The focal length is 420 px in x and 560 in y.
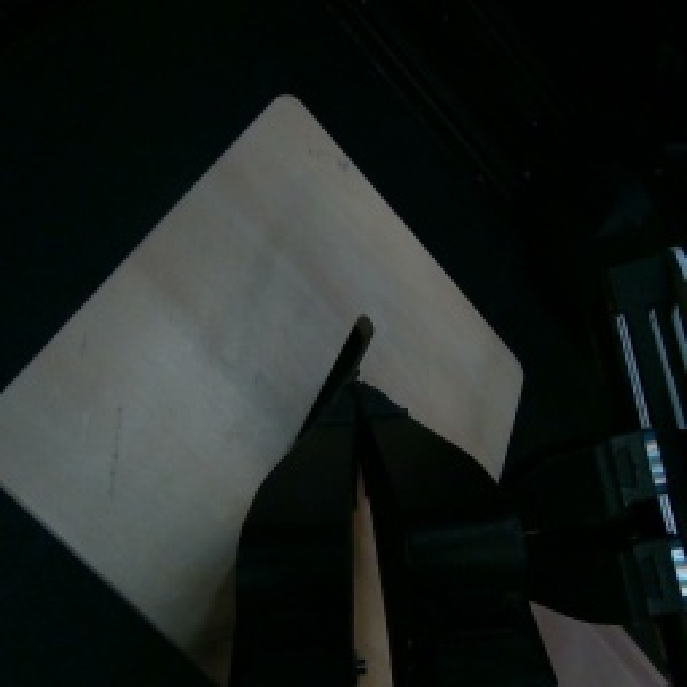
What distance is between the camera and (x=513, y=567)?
0.235 ft

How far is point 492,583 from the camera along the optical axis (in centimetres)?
7.1

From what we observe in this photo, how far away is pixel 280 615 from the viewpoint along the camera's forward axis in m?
0.069
